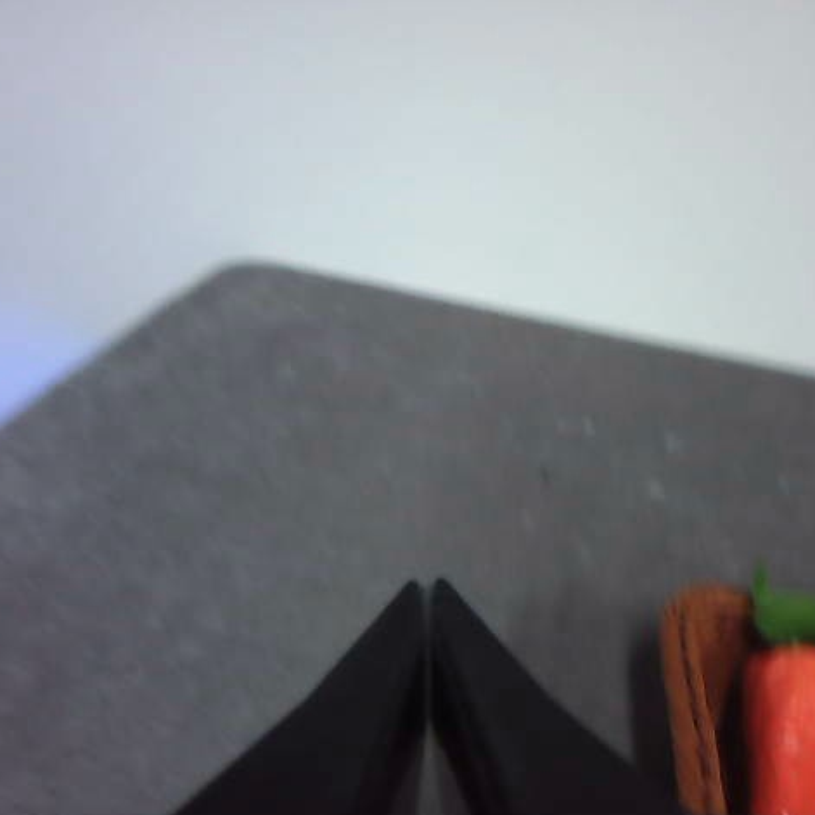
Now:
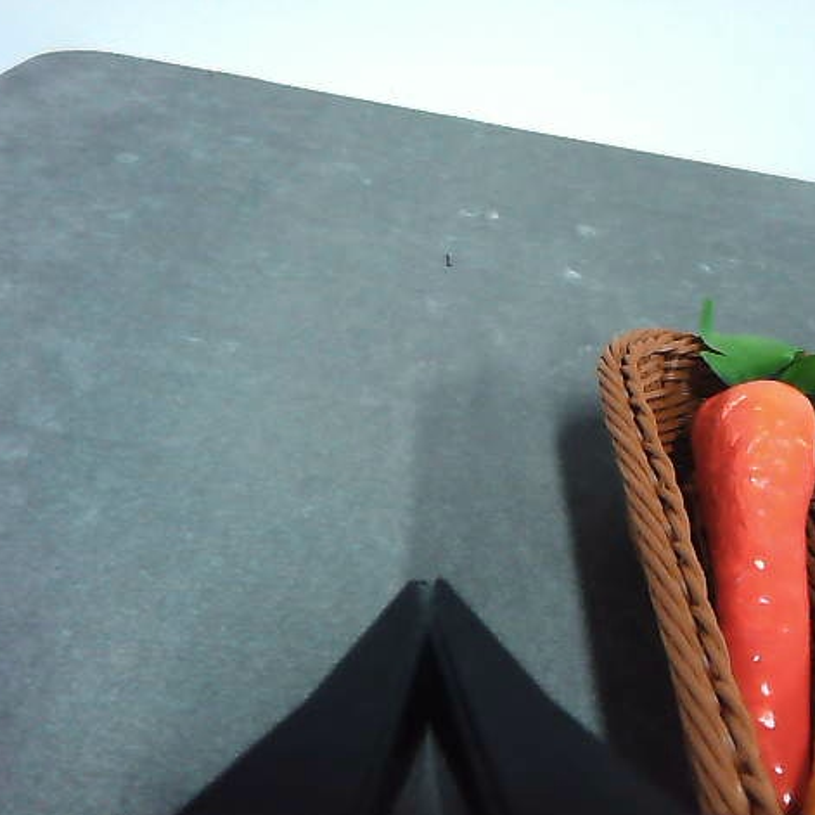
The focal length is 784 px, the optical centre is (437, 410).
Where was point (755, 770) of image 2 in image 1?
out of view
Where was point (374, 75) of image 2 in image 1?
[491, 288]
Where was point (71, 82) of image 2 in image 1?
[244, 295]
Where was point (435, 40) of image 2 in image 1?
[545, 262]
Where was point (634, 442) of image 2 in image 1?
[683, 700]
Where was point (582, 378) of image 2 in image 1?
[657, 601]
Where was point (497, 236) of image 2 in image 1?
[590, 449]
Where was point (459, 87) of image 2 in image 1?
[565, 299]
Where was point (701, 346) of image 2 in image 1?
[753, 607]
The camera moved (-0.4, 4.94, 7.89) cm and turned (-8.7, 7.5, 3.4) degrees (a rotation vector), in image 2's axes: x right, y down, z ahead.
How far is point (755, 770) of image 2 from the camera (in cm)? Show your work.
Match in image 1: out of view, so can't triangulate
Estimated depth ≈ 16.5 cm
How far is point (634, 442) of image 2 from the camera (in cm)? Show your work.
Match in image 1: (683, 700)
Lens distortion: small
Corrected for the turn = (683, 700) rotated by (8.7, -7.5, -3.4) degrees = (578, 553)
Shift in y = 553 − 442 = 111 px
Pixels from centre = 553 − 410 = 143 px
Depth = (focal length × move down − pixels from centre × move ahead) / shift = (784 × 4.94 − 143 × 7.89) / 111 = (3872.96 − 1128.27) / 111 = 2744.69 / 111 = 24.7 cm
